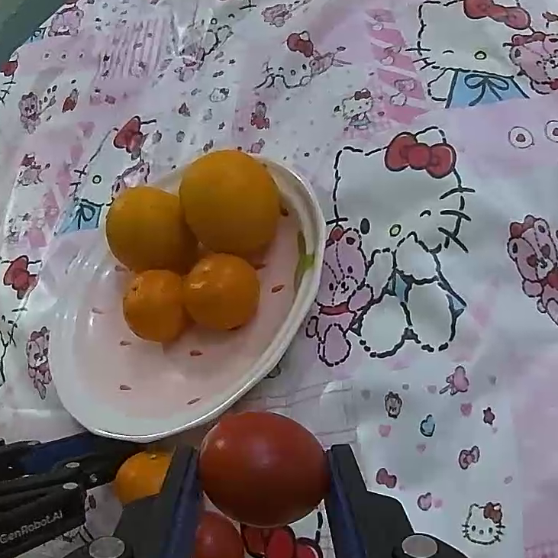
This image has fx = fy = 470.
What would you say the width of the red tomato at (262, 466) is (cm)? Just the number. 2.9
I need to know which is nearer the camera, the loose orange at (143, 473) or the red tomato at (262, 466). red tomato
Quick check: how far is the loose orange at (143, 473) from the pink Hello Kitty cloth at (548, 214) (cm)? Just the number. 23.2
